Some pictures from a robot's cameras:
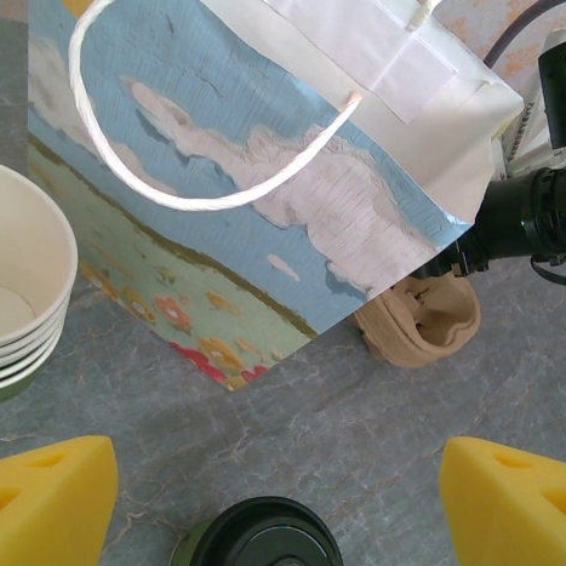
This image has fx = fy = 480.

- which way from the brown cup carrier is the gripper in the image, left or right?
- left
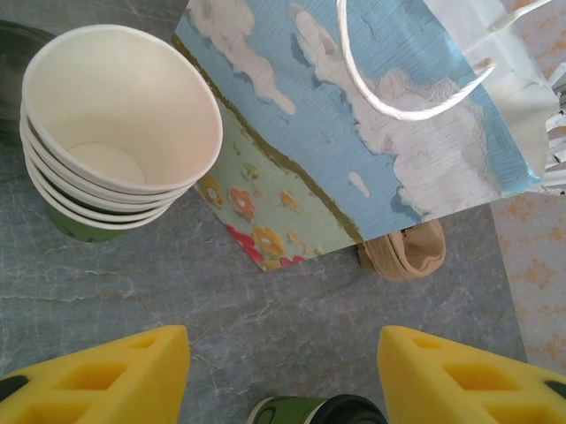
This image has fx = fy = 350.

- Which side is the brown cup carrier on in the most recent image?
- right
